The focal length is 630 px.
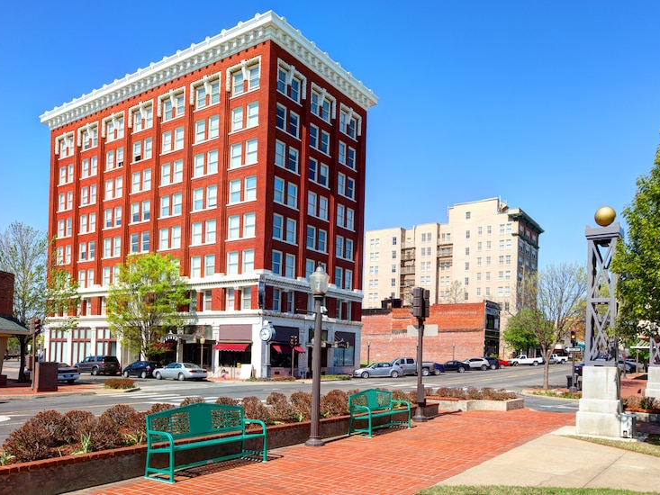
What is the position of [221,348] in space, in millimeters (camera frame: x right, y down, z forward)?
(-8727, 8112, 50289)

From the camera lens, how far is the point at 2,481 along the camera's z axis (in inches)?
290

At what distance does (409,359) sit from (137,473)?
156 ft

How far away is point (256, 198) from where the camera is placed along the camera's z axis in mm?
50110

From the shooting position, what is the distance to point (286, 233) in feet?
171

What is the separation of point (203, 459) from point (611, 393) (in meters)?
9.51

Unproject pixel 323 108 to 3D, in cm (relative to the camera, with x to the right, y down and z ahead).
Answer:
(-58, -1271, 5729)

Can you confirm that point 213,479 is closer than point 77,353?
Yes

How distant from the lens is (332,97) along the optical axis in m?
57.8

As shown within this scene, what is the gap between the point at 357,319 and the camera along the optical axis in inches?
2408

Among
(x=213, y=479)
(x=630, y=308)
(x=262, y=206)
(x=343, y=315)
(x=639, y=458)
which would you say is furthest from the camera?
(x=343, y=315)

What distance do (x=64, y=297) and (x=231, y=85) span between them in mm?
21817

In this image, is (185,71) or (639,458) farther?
(185,71)

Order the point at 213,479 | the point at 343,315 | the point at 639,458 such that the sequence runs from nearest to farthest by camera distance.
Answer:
the point at 213,479, the point at 639,458, the point at 343,315

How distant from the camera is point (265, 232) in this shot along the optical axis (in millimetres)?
49260

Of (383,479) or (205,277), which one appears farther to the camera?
(205,277)

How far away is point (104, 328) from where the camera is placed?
62.0m

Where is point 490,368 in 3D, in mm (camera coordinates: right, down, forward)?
(17666, 13350, 68989)

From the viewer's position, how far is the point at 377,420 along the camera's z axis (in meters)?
15.0

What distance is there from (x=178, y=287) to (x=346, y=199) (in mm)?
17860

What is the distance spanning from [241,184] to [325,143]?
33.0 ft

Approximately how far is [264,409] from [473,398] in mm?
10497

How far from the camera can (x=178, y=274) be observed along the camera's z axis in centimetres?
5398
